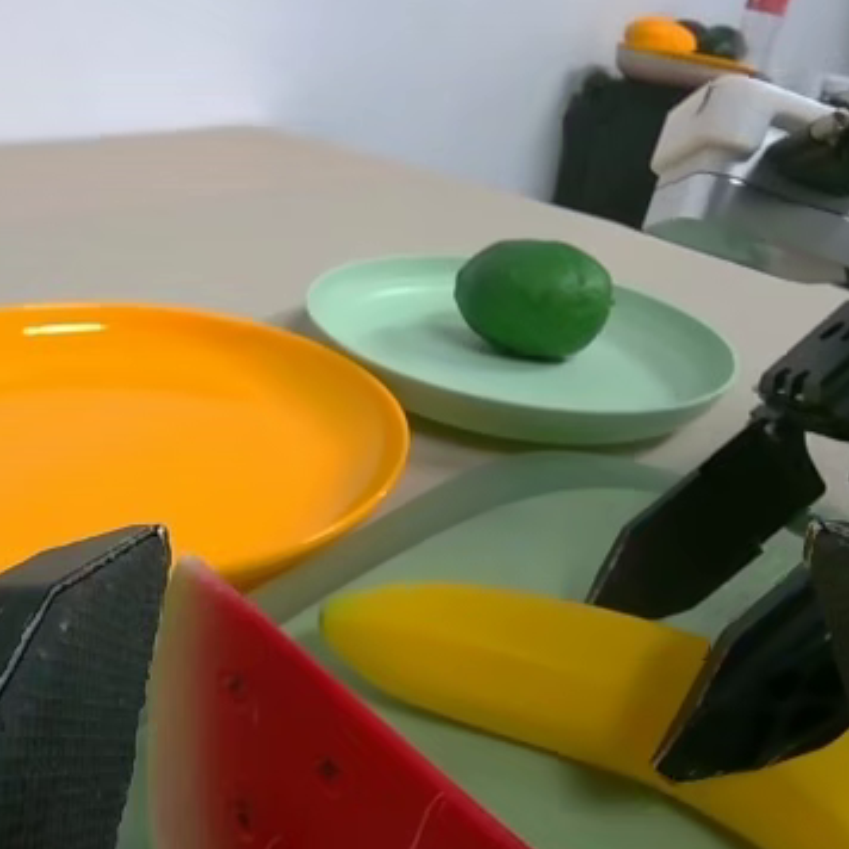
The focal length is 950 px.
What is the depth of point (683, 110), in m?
0.190
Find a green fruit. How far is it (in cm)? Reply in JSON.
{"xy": [535, 296], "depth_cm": 40.6}
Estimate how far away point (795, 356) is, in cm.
21.0
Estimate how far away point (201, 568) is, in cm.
14.6
